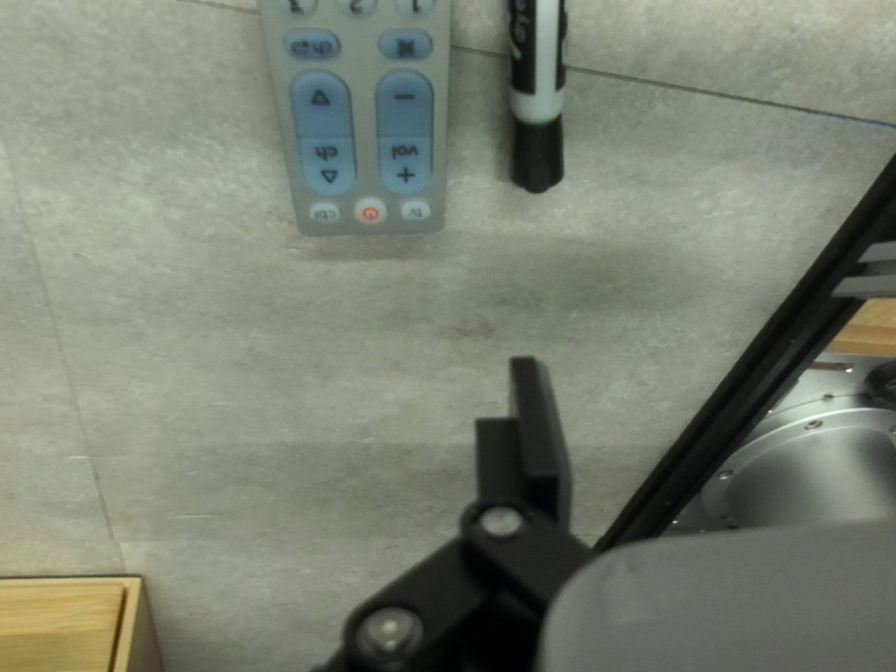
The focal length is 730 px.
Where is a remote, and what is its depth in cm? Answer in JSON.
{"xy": [363, 136], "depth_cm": 20.6}
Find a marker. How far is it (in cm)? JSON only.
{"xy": [538, 102], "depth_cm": 21.0}
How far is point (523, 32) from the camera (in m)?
0.196
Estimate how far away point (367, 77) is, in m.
0.192
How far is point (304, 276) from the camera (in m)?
0.273
